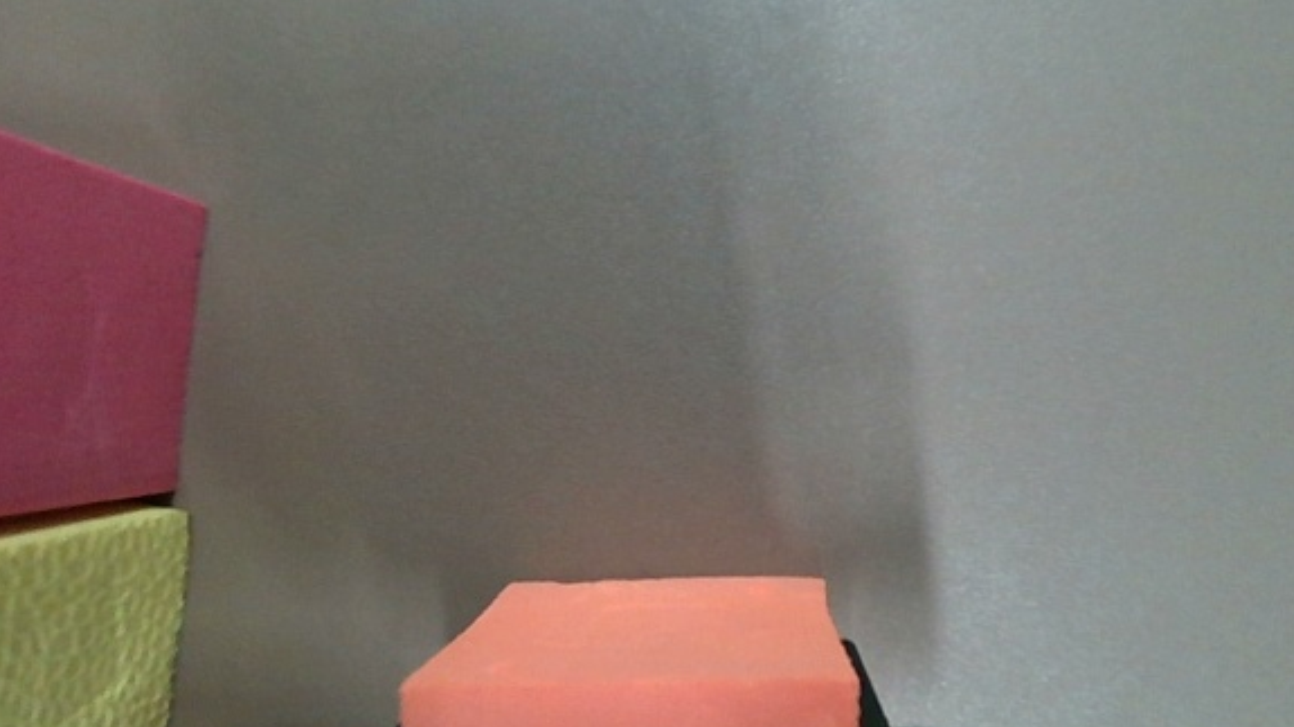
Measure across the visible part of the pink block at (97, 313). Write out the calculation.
Real span ≈ 6.0 cm
Edge pixels: (97, 167), (97, 500)
Span in the image = 500 - 167 = 333 px
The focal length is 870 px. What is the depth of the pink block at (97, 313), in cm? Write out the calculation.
Distance = focal length * real span / span in the image = 870 * 6.0 / 333 = 15.7 cm
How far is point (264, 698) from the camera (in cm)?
17.6
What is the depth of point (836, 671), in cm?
11.3
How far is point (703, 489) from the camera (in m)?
0.17
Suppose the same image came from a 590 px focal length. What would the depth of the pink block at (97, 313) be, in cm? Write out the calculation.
Distance = focal length * real span / span in the image = 590 * 6.0 / 333 = 10.6 cm
